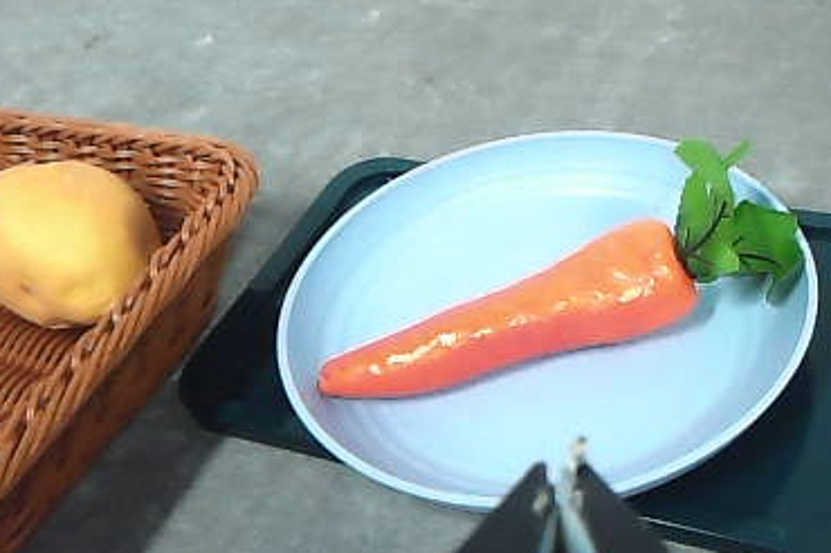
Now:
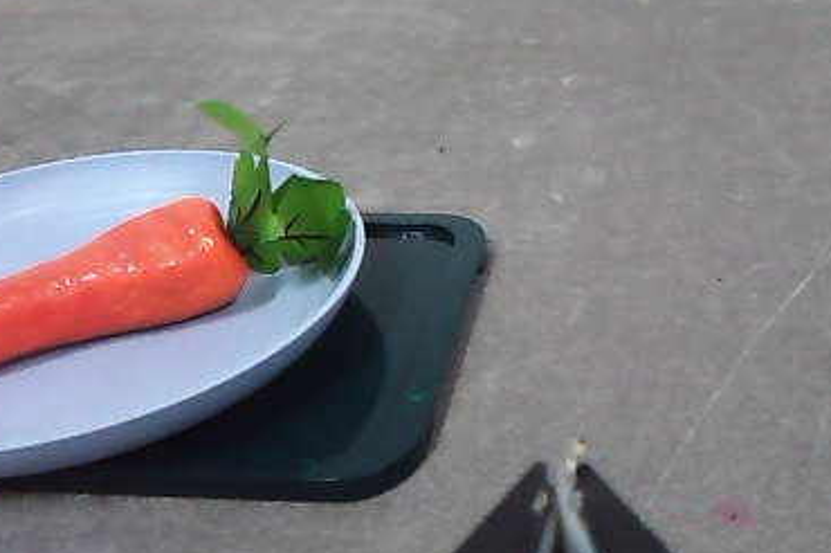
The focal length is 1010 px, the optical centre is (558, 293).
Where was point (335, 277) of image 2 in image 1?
[779, 306]
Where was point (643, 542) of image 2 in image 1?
on the gripper
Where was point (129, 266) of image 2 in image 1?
[597, 294]
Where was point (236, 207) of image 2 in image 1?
[686, 227]
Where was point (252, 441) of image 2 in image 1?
[717, 490]
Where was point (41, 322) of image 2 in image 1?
[522, 343]
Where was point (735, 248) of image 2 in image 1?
out of view
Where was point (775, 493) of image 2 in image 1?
out of view
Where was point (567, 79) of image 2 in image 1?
out of view
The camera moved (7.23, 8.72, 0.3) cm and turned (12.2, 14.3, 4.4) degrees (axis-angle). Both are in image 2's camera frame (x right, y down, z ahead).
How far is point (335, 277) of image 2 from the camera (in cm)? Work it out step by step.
Same point in image 1: (779, 306)
Lens distortion: small
With the camera's turn undone = (779, 306) rotated by (-12.2, -14.3, -4.4) degrees = (534, 516)
Disparity in y = 516 - 277 = 239 px
Pixels from centre = 516 - 293 = 223 px
Depth = (focal length * move down - pixels from centre * move ahead) / disparity = (1010 * 8.72 - 223 * 0.3) / 239 = (8807.2 - 66.9) / 239 = 8740.3 / 239 = 36.6 cm
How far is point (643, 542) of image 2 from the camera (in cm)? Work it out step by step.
Same point in image 1: it moves with the camera, so can't triangulate
Depth ~ 10.5 cm
